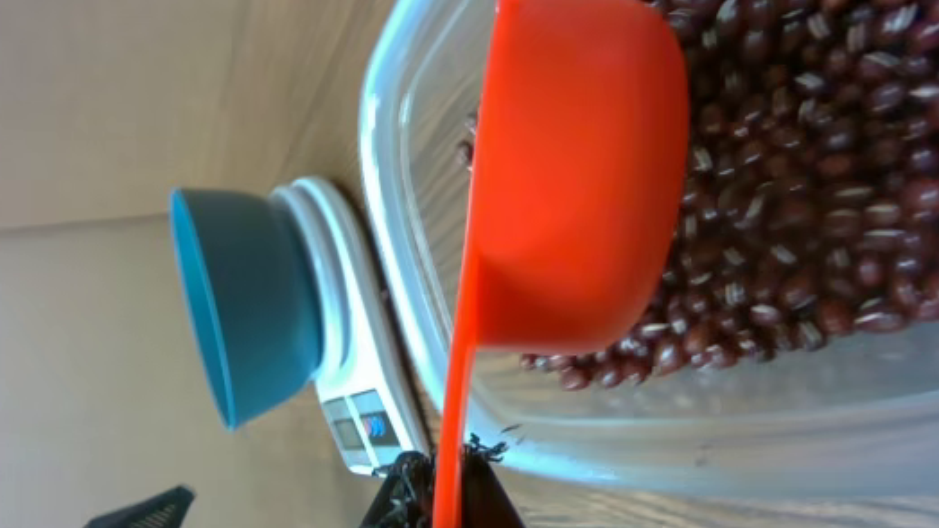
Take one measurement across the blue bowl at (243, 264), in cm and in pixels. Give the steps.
Actual size ≈ 13.8 cm
Edge pixels: (226, 191), (277, 404)
Size in the image = √((277 - 226)² + (404 - 191)²) = 219 px
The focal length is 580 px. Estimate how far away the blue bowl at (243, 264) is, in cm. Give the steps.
Distance = focal length · actual size / size in the image = 580 · 13.8 / 219 = 36.5 cm
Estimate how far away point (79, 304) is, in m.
1.028
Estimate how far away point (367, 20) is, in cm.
32.6
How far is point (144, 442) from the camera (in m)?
1.055
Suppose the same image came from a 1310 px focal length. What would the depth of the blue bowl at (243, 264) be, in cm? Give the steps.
Distance = focal length · actual size / size in the image = 1310 · 13.8 / 219 = 82.5 cm
